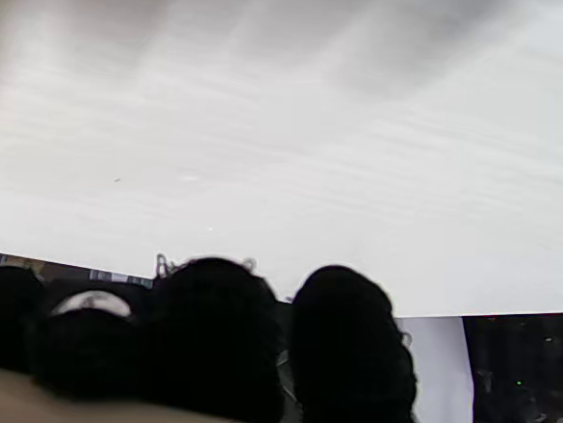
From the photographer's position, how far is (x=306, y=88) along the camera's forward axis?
0.165 metres

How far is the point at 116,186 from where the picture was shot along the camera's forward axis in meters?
0.269

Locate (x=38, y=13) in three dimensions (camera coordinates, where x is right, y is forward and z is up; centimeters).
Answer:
(-6.3, 13.1, 5.3)

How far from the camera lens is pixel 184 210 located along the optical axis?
306 mm

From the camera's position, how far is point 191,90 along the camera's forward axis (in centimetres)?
16.8

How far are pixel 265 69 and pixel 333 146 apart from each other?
59mm

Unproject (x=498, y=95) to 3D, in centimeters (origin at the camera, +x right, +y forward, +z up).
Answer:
(5.7, 16.6, 3.1)

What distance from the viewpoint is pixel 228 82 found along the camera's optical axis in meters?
0.163

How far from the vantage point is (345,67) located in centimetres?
15.4

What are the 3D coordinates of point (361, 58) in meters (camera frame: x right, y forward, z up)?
(0.019, 0.150, 0.040)

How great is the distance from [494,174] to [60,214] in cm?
25.8

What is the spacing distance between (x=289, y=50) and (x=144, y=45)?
0.039 meters

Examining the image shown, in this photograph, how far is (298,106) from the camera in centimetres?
17.6

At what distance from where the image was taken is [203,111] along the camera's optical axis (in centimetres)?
18.3

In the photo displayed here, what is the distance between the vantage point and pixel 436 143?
7.86 inches
